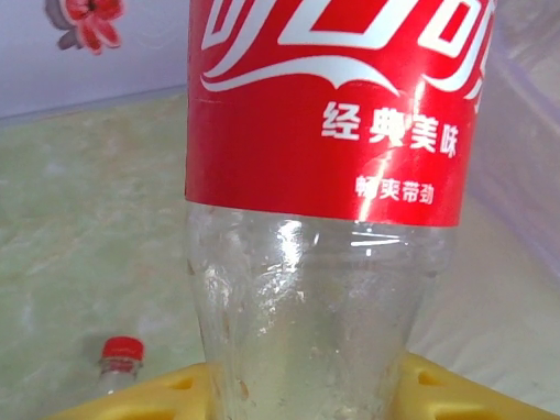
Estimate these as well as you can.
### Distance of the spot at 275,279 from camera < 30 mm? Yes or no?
No

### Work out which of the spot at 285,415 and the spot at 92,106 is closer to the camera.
spot at 285,415

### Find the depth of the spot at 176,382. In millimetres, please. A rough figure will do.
80

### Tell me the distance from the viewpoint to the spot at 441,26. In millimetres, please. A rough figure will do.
69

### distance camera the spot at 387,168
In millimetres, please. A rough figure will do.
70

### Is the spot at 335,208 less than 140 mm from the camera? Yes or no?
Yes

